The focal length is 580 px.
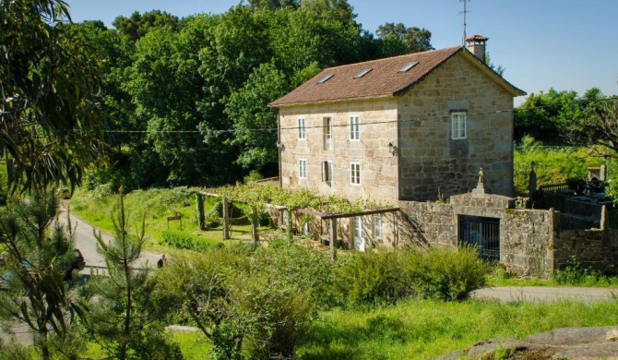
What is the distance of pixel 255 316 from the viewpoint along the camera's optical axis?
365 inches

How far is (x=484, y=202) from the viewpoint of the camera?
18.9 metres

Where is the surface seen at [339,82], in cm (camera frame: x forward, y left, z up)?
(2686, -143, 450)

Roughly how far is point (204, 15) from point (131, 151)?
37.8ft

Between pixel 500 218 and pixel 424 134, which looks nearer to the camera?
pixel 500 218

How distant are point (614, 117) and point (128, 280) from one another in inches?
729

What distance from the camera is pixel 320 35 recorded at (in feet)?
131

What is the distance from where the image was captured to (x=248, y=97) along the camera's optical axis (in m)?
34.2

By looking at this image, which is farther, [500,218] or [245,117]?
[245,117]

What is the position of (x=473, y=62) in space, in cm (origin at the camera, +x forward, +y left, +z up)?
(2338, -663, 473)

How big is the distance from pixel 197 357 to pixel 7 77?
6813 mm

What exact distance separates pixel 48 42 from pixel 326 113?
760 inches

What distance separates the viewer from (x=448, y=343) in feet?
33.5

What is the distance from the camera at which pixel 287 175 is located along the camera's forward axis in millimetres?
29562

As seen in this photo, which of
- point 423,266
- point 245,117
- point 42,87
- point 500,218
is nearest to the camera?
point 42,87

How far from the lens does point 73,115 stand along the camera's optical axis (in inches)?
278

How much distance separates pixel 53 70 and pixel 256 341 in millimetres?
5311

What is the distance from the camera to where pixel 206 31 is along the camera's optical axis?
38.9m

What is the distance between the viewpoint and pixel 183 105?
1527 inches

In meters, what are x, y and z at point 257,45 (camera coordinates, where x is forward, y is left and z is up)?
(38.56, 3.40, 8.91)

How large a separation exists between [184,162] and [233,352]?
29.8m

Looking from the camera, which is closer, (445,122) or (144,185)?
(445,122)

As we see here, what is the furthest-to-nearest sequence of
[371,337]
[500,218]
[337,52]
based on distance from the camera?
1. [337,52]
2. [500,218]
3. [371,337]
